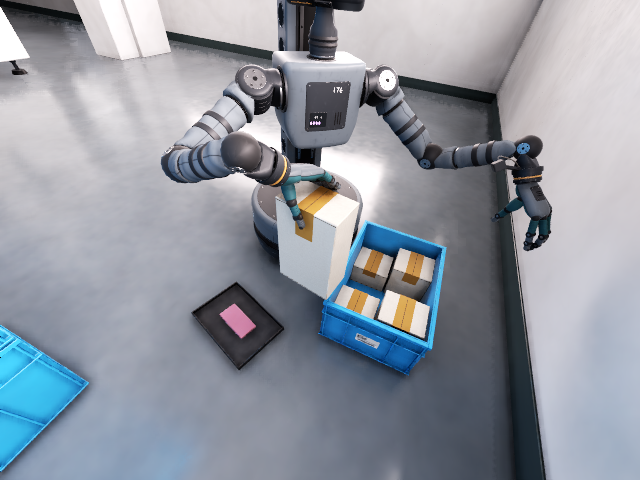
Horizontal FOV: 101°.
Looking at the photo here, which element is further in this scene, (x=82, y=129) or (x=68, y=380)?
(x=82, y=129)

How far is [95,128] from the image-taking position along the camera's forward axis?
70.53 inches

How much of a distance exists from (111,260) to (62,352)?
35.7 cm

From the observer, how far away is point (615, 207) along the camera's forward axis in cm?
67.1

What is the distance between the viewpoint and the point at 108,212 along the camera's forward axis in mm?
1222

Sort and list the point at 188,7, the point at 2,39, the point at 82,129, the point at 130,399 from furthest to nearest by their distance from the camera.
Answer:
the point at 188,7 > the point at 2,39 > the point at 82,129 > the point at 130,399

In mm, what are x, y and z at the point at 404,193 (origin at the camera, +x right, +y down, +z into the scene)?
(480, -264, 1511)

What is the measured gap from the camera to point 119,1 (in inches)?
109.04

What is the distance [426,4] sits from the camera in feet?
8.426

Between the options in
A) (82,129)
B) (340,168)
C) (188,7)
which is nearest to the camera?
(340,168)

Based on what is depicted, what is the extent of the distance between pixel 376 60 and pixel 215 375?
3.449 m

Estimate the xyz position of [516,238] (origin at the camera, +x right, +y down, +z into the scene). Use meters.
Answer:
(0.844, -0.006, 1.141)

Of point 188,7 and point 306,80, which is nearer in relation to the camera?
point 306,80

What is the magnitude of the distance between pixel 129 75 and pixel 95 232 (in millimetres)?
2379

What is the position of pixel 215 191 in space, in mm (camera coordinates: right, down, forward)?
(-548, -254, 1394)

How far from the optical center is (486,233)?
1.314 metres

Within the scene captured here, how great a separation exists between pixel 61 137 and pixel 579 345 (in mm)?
2627

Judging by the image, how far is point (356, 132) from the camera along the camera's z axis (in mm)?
2060

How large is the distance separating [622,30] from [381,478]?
1615 millimetres

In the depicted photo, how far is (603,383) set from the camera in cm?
53.6

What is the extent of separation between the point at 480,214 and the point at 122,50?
154.65 inches

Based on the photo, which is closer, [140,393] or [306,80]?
[306,80]

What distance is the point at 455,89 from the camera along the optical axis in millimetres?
2885
